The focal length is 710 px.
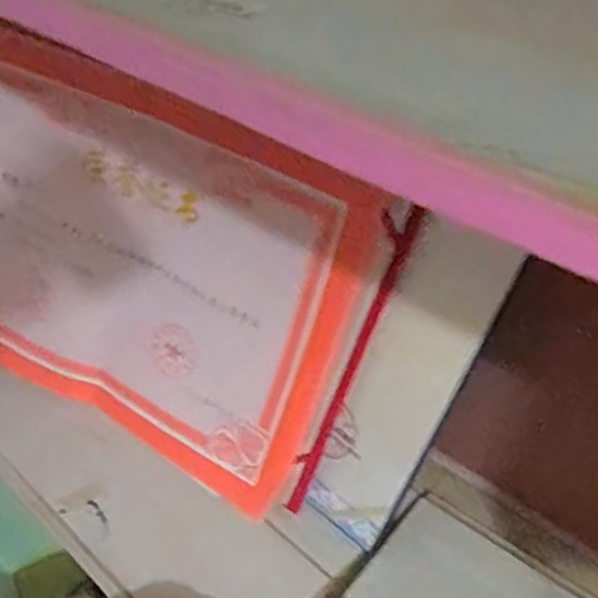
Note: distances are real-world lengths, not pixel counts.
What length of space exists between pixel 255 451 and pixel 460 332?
153 mm

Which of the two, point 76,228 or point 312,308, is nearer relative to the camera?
point 312,308

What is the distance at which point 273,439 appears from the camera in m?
0.455

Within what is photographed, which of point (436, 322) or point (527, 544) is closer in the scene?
point (436, 322)

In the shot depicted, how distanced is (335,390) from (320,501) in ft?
0.270

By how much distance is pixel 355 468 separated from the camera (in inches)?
17.74

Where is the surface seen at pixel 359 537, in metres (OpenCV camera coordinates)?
(0.039, 0.155, 0.447)

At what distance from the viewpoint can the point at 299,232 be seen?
0.421 m

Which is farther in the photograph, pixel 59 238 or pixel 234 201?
pixel 59 238

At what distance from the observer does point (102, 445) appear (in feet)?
1.583

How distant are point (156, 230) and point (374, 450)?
0.202 meters

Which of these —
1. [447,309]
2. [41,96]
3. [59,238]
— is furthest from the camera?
[59,238]

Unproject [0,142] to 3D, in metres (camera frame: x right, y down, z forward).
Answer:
(-0.207, -0.107, 0.500)

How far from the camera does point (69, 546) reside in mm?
451

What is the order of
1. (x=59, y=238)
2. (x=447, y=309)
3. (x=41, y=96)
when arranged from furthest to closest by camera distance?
(x=59, y=238), (x=41, y=96), (x=447, y=309)

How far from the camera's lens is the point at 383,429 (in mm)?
441

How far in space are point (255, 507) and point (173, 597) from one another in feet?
0.258

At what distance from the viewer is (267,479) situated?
46.0 centimetres

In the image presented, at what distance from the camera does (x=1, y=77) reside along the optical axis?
45.9cm

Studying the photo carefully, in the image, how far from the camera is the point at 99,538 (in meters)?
0.452

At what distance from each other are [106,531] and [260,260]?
8.15 inches

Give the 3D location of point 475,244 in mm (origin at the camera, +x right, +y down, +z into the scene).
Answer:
(92, -27, 386)

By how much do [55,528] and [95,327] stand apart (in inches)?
5.72
